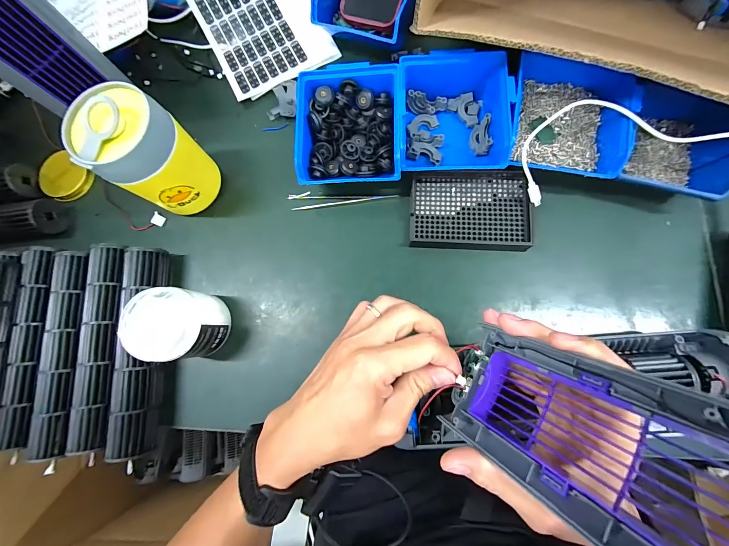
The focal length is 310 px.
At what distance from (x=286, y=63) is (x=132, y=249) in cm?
32.0

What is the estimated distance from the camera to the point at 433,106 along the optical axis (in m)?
0.386

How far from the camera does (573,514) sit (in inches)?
6.21

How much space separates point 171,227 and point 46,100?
0.566ft

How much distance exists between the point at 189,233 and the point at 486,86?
0.422 metres

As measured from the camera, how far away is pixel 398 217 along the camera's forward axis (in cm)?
38.6

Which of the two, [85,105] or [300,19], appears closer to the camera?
[85,105]

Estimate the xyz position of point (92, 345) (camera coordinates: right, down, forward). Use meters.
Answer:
(-0.312, 0.083, 0.353)

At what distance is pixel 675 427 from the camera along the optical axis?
15.2 cm

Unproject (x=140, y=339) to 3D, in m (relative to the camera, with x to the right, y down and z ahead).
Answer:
(-0.225, 0.067, 0.309)

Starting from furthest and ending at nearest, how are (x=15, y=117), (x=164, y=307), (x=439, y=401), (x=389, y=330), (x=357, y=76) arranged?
(x=15, y=117)
(x=357, y=76)
(x=164, y=307)
(x=439, y=401)
(x=389, y=330)

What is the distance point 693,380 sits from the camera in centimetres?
26.7

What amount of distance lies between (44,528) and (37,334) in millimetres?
677

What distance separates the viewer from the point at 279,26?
446mm

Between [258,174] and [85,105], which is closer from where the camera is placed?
[85,105]

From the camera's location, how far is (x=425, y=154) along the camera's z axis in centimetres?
38.3

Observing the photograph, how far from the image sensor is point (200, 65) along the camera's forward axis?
45.5 cm

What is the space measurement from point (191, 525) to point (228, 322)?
189mm

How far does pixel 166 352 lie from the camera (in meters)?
0.311

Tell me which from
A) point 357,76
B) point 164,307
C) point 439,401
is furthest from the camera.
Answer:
point 357,76

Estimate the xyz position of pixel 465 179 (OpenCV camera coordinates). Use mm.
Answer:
(120, -112, 367)

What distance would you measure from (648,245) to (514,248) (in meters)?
0.154

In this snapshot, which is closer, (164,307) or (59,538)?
(164,307)
